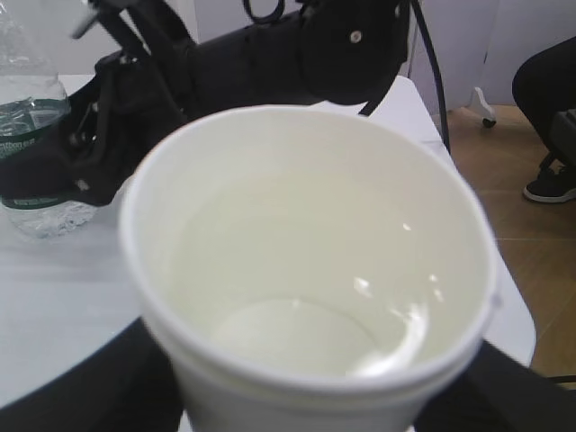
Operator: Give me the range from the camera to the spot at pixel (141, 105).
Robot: 0.261 meters
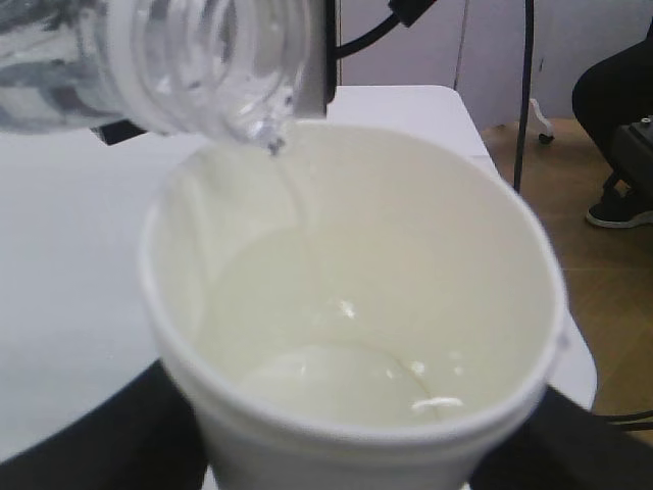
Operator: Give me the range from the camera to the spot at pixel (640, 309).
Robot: 1.380 meters
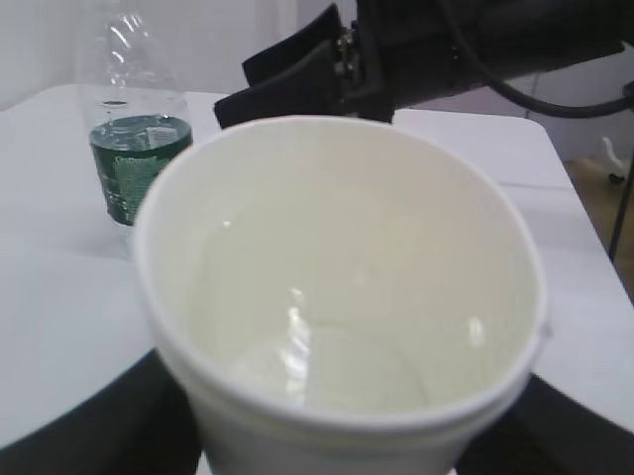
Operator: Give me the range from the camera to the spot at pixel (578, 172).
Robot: 2.176 meters
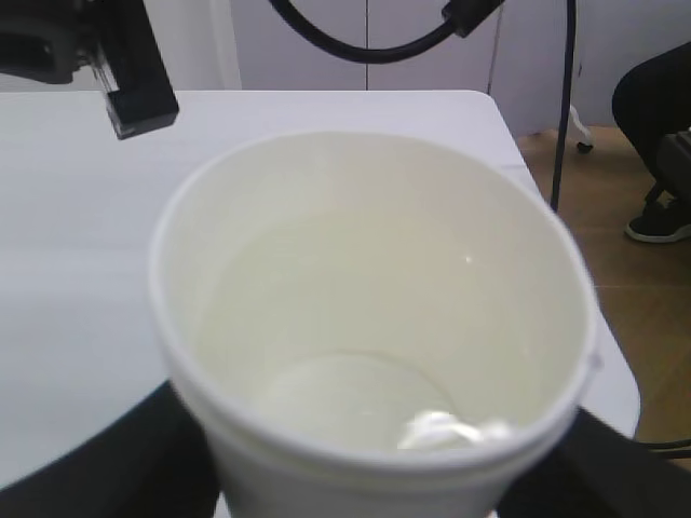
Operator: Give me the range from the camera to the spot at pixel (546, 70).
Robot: 2.052 meters
